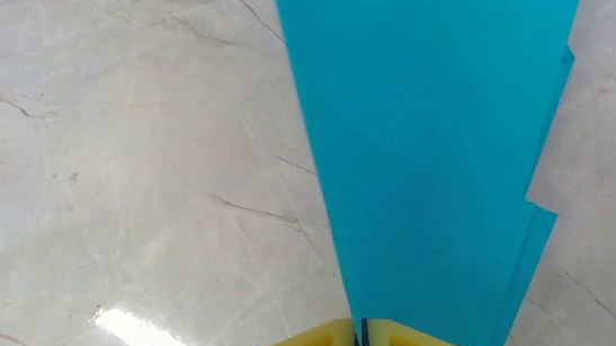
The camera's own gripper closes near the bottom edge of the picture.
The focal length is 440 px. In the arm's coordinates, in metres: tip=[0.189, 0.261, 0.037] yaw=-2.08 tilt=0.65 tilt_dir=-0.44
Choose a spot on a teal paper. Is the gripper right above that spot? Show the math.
Teal paper: at (426, 15)
Spot straight below the gripper: (367, 323)
Gap right in the picture ~ 0.019 m
Gap up in the picture ~ 0.089 m
Picture right, in the arm's axes = (cos(yaw), sin(yaw)) = (cos(-2.08), sin(-2.08)) = (-0.487, -0.873)
Picture up, in the arm's axes = (-sin(yaw), cos(yaw)) = (0.873, -0.487)
Move = gap right * picture right + gap up * picture up = 0.019 * (-0.487, -0.873) + 0.089 * (0.873, -0.487) = (0.068, -0.060) m
New position = tip + move = (0.189, 0.261) + (0.068, -0.060) = (0.257, 0.201) m
Distance to move = sqrt(0.068**2 + (-0.060)**2) = 0.091 m
Lined up (within 0.02 m)? 0.091 >= 0.02, so no
